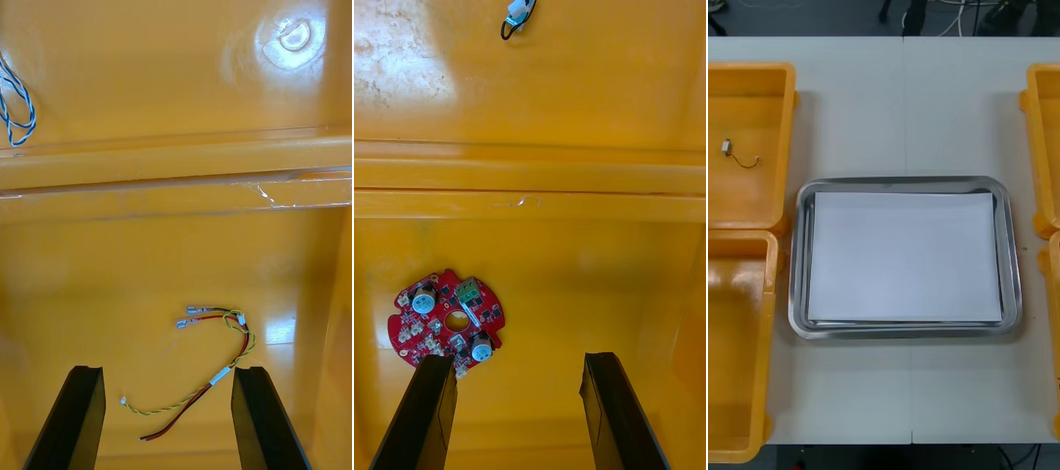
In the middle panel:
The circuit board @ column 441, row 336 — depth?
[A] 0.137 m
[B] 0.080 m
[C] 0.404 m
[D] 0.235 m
D
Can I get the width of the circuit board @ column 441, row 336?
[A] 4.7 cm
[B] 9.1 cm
B
